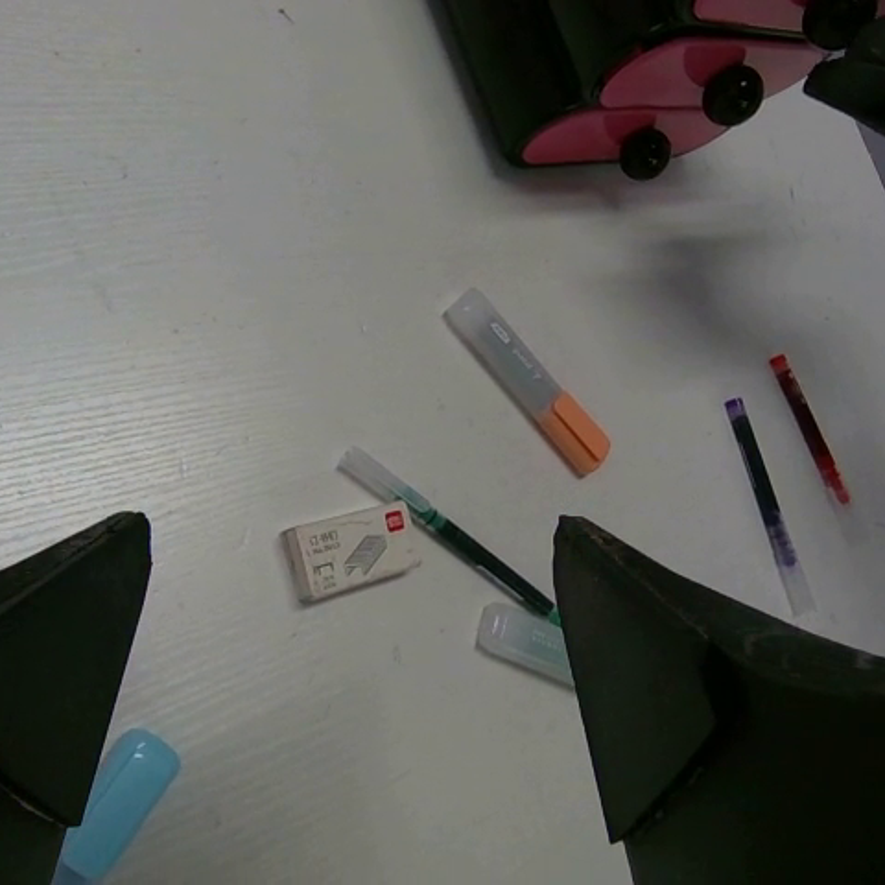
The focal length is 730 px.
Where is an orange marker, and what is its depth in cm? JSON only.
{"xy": [471, 318], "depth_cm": 37.4}
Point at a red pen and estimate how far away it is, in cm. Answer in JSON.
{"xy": [786, 378], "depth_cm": 50.5}
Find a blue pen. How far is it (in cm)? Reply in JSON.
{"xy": [795, 581], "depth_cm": 45.7}
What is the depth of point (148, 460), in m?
0.288
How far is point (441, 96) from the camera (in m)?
0.418
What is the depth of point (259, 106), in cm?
35.6
